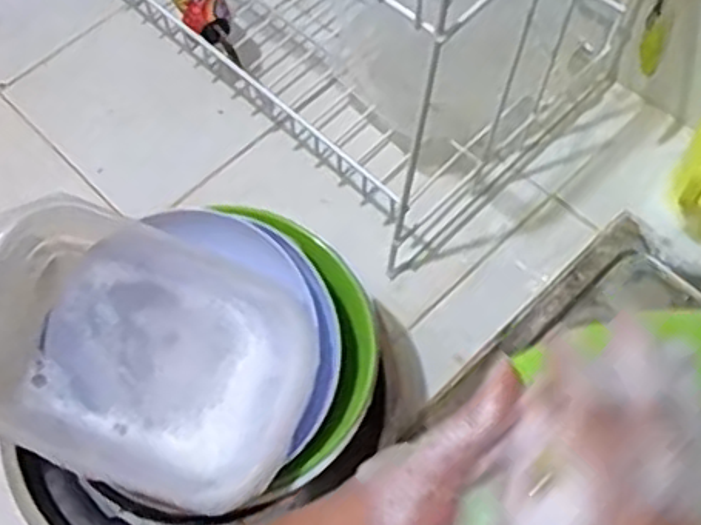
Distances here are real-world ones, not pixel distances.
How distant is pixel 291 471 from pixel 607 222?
33.1 centimetres

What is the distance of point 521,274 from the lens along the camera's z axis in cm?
67.4

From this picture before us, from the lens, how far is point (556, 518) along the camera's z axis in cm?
33.3

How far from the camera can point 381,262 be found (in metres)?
0.67

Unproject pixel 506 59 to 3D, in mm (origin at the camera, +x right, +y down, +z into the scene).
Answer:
(113, -149, 654)

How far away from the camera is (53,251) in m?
0.51

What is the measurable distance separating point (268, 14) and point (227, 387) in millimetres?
374

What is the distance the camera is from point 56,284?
1.640 feet

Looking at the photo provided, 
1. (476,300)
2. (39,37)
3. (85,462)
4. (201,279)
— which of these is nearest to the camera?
(85,462)

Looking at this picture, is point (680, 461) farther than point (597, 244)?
No

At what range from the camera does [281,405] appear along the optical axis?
0.49 m

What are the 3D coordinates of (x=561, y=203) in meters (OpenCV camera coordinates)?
(0.160, -0.045, 0.695)

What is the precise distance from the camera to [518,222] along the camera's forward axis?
68.7 centimetres

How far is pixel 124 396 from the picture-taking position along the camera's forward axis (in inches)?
19.86

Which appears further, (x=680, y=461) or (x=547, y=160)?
(x=547, y=160)

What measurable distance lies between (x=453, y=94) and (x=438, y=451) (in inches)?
14.72

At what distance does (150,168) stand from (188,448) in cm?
28.5

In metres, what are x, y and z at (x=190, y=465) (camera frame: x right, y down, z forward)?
(-0.089, 0.112, 0.499)

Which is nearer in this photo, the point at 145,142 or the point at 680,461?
the point at 680,461

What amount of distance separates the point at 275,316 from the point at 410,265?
179 mm

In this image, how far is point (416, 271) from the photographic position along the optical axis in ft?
2.19

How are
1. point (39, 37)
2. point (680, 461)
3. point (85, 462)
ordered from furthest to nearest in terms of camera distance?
1. point (39, 37)
2. point (85, 462)
3. point (680, 461)

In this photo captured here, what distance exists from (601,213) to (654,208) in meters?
0.04
